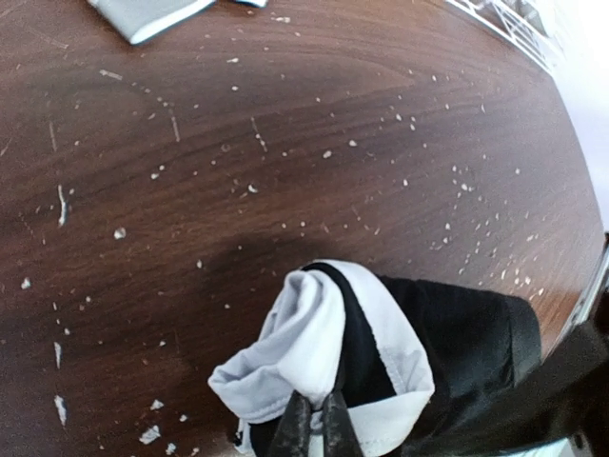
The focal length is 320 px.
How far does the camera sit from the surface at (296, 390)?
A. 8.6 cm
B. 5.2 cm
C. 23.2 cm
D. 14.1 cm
A

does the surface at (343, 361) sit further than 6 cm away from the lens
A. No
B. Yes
B

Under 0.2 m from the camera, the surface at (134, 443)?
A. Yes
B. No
A

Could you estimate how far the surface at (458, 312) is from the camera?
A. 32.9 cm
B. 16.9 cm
B

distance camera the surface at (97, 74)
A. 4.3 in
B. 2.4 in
A

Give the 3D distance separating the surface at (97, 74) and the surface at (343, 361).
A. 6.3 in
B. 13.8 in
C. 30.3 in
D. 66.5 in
A

